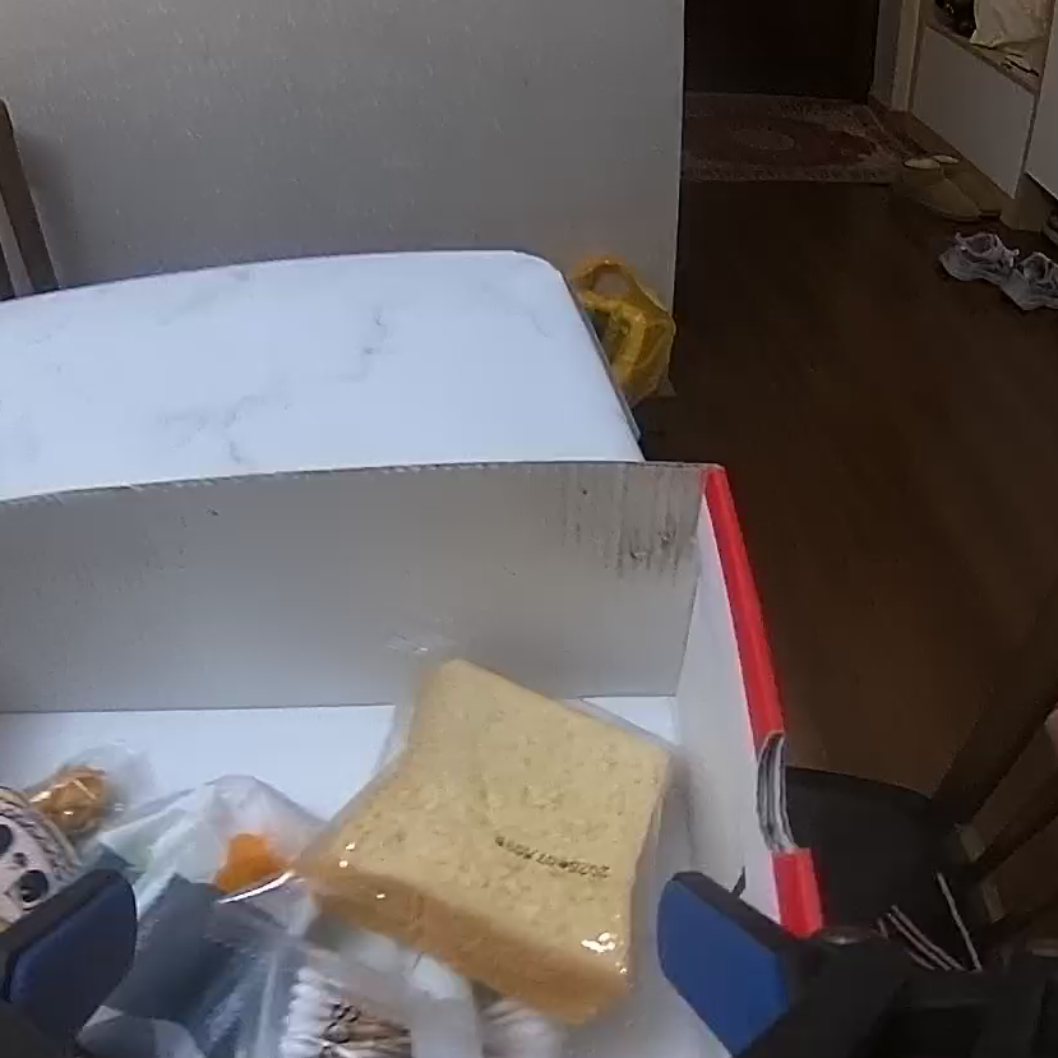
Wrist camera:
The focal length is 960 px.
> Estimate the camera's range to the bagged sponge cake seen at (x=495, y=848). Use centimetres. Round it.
Around 22 centimetres.
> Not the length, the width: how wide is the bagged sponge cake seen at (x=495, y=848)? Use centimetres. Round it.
Maybe 7 centimetres.
